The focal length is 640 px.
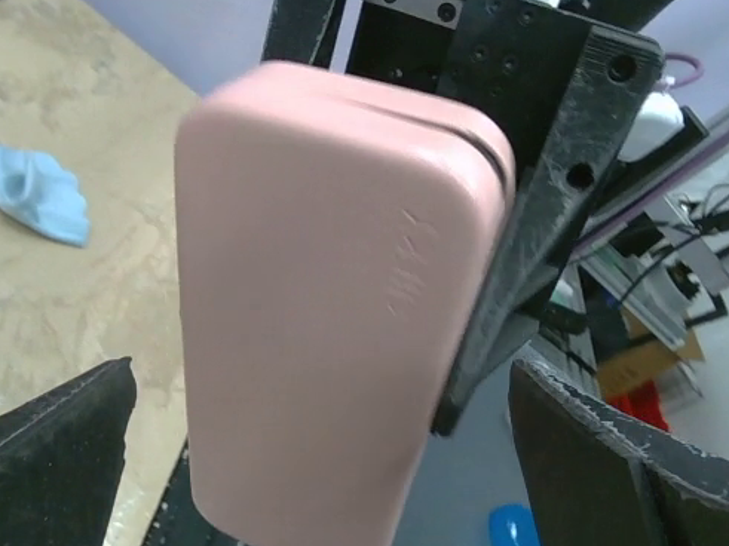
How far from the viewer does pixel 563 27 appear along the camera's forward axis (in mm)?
189

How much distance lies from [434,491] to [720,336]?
2.532 meters

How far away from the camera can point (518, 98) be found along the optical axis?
0.201m

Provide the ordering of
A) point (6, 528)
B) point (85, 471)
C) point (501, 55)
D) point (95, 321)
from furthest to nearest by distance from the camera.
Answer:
point (95, 321) > point (501, 55) > point (85, 471) > point (6, 528)

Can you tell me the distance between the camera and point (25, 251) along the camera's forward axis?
0.464 meters

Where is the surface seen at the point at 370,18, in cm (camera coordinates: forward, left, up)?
(21.7, -0.2, 8.7)

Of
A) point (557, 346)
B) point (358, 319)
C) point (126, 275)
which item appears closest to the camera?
point (358, 319)

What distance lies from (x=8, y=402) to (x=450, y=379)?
345mm

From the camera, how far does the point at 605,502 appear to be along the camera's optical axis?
3.72 inches

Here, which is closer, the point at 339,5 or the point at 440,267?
the point at 440,267

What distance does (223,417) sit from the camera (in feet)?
0.579

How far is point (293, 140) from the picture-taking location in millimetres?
121

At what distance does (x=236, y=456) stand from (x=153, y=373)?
0.323 m

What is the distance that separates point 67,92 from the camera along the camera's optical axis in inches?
23.04

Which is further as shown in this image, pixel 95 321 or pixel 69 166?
pixel 69 166

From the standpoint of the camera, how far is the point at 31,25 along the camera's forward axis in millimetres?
601

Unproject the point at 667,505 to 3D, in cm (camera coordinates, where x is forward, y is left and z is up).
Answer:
(7.8, -3.7, -2.8)

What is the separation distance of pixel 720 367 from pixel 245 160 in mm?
2929

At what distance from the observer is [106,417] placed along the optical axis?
128 mm

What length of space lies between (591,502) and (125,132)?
23.67 inches

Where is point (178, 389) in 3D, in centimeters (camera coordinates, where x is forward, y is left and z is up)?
(49.1, 14.4, -9.0)

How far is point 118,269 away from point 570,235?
16.40 inches

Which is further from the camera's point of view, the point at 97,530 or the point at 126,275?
the point at 126,275
